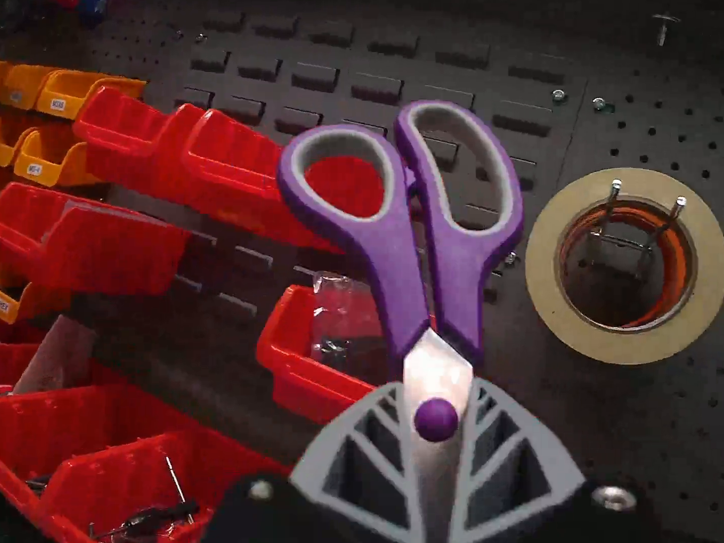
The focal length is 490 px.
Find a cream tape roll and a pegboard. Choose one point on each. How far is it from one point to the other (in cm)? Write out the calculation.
Cream tape roll: pixel (693, 253), depth ≈ 27.4 cm
Pegboard: pixel (288, 23), depth ≈ 51.5 cm
Difference across the image ≈ 39.7 cm
Depth difference = 51.5 − 27.4 = 24.1 cm
Distance = √(difference across the image² + depth difference²) = √(39.7² + 24.1²) = 46.4 cm
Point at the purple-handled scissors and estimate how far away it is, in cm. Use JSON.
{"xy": [436, 361], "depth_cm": 11.1}
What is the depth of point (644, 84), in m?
0.412
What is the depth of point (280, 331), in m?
0.292
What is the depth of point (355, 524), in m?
0.073
